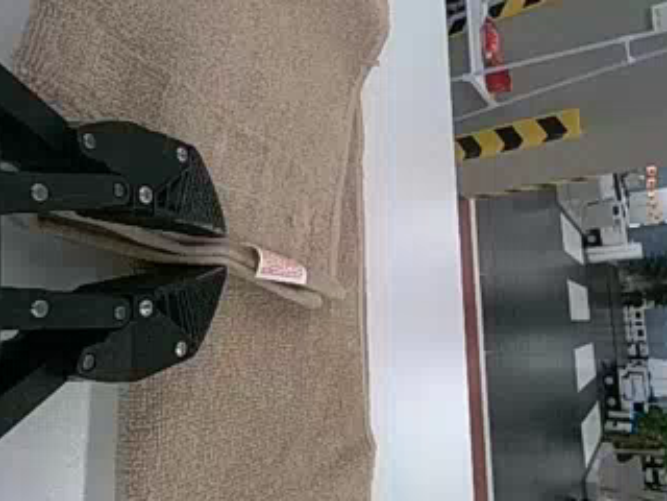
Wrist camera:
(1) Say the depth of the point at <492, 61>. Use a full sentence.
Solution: From the lens, the point at <492, 61> is about 1842 millimeters away.
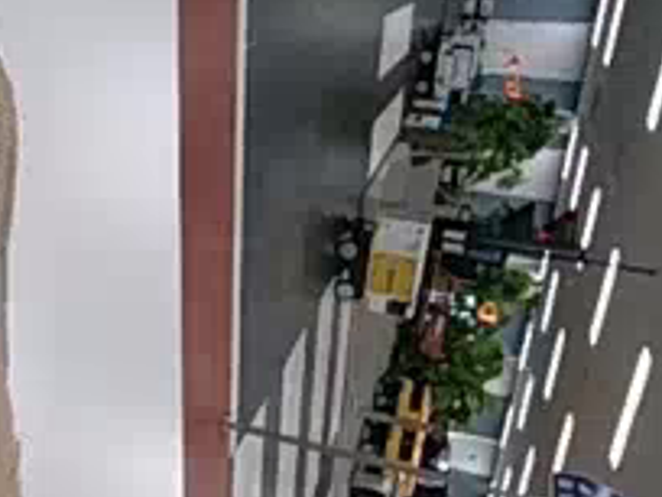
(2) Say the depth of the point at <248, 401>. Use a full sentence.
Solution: From the lens, the point at <248, 401> is about 3999 millimeters away.
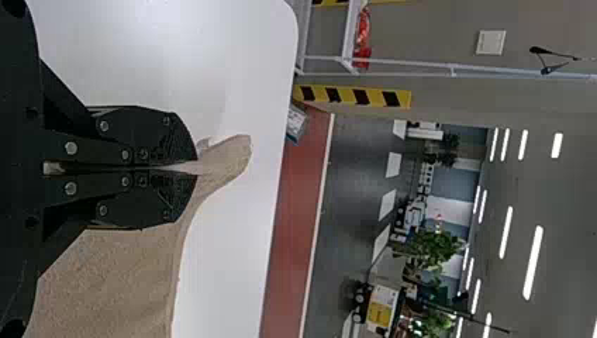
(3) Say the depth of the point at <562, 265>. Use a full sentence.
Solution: From the lens, the point at <562, 265> is about 4112 millimeters away.
